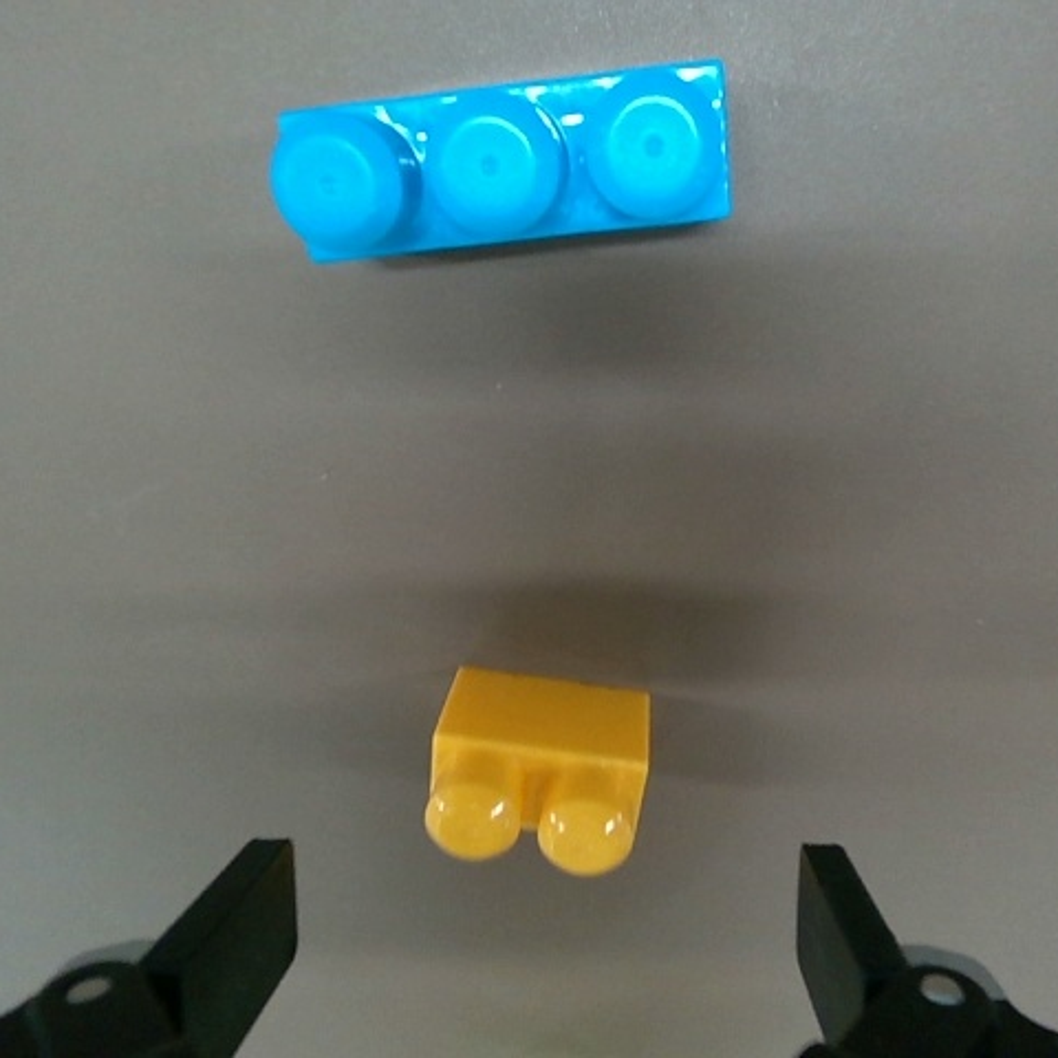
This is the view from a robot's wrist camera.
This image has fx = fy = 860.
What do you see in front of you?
A blue toy brick and a yellow toy brick lie apart on a plain grey surface, with two black gripper fingers at the bottom corners of the view.
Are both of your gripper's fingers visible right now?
Yes, both are partly visible.
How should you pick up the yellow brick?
Close your fingers gently on its opposite flat sides, then lift it straight up.
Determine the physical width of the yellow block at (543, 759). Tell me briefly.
Around 6.2 cm, I'd say.
